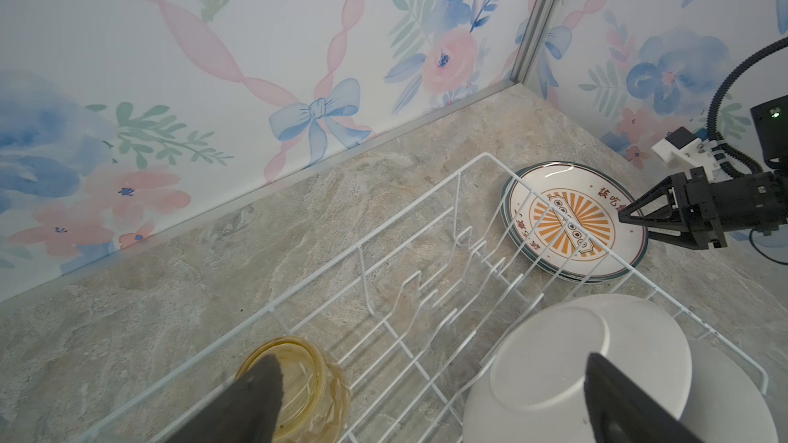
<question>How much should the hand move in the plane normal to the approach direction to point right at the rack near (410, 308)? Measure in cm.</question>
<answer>2.3 to the left, then 19.6 down</answer>
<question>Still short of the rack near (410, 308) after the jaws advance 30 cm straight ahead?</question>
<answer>no</answer>
